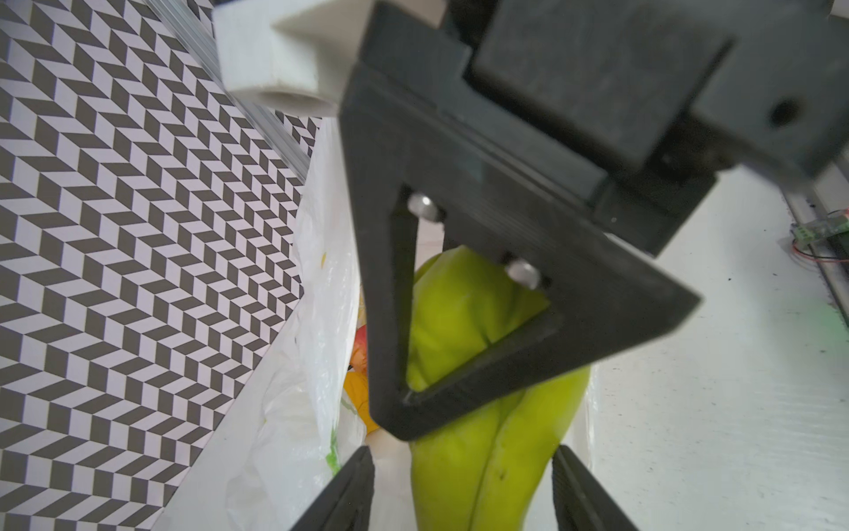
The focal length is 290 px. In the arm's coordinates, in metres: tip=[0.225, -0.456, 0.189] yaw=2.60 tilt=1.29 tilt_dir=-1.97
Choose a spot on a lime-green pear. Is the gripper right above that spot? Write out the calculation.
Lime-green pear: pixel (501, 464)
Going straight down, the gripper lands at: (451, 459)
Error right in the picture ~ 0.020 m
Error up in the picture ~ -0.006 m
Picture right, in the arm's axes = (cos(yaw), sin(yaw)) = (cos(2.60), sin(2.60)) = (-0.857, 0.516)
Picture up, in the arm's axes = (-sin(yaw), cos(yaw)) = (-0.516, -0.857)
Move = error right * picture right + error up * picture up = 0.020 * (-0.857, 0.516) + (-0.006) * (-0.516, -0.857) = (-0.014, 0.015) m
New position = tip + move = (0.225, -0.456) + (-0.014, 0.015) = (0.211, -0.441) m
Length of the move = sqrt((-0.014)**2 + 0.015**2) = 0.021 m
Lined up (within 0.02 m)? 0.021 >= 0.02, so no
